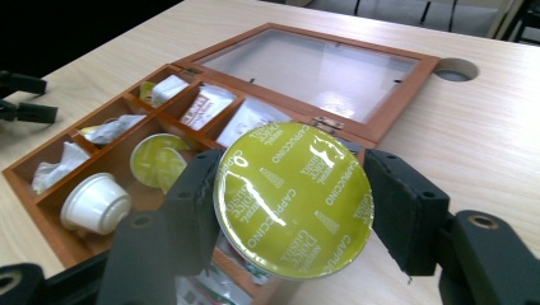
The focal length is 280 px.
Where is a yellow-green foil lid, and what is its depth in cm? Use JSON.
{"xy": [293, 200], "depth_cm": 8.4}
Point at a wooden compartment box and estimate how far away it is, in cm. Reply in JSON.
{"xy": [110, 163], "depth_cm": 25.2}
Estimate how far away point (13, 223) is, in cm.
27.2
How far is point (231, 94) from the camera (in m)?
0.274
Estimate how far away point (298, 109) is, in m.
0.245
